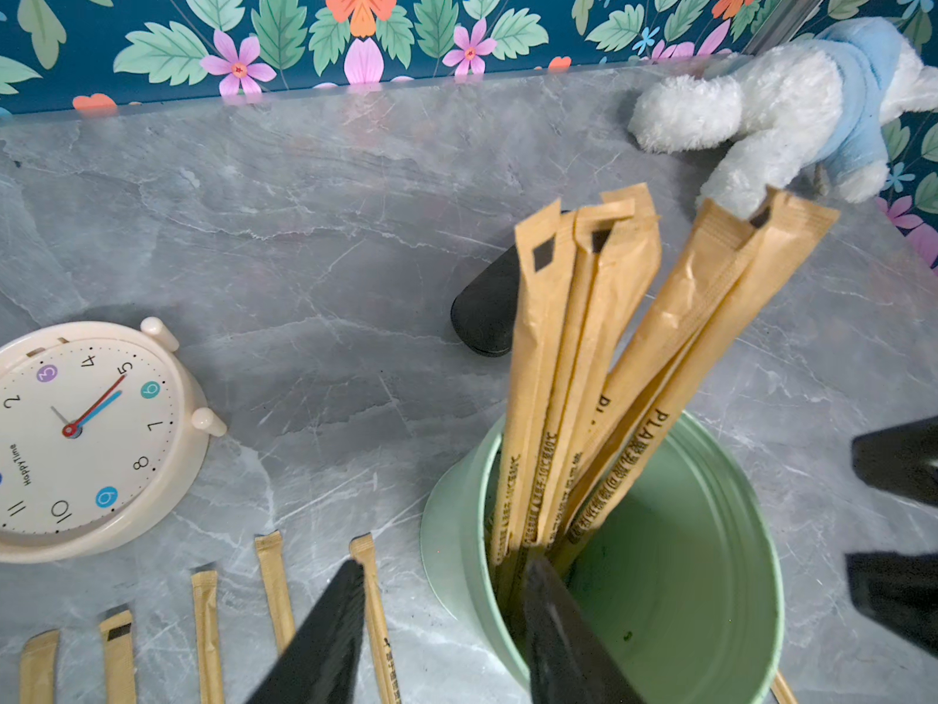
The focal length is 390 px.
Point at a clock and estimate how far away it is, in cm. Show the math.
Position in the image: (61, 453)
Opposite edges: (4, 345), (118, 545)
Span in the image = sqrt((118 - 4)^2 + (545 - 345)^2) = 230 px
Real span ≈ 13.0 cm
Distance from the camera = focal length * real span / span in the image = 390 * 13.0 / 230 = 22.0 cm
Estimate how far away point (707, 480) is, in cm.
15.0
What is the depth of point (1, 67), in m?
0.316
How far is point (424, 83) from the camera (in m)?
0.435
